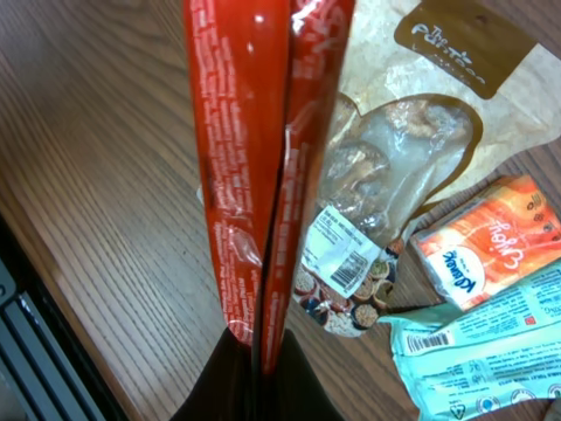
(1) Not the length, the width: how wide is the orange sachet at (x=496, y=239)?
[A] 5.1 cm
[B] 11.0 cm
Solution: A
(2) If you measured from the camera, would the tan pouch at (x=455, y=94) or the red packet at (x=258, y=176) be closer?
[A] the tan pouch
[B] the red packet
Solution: B
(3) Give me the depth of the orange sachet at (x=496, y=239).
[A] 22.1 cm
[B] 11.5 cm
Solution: A
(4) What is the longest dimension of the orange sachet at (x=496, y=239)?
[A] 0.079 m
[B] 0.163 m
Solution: A
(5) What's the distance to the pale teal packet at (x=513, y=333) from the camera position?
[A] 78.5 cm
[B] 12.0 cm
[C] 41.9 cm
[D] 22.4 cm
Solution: D
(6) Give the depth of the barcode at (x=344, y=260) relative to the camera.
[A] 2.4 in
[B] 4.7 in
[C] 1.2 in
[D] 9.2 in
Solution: D
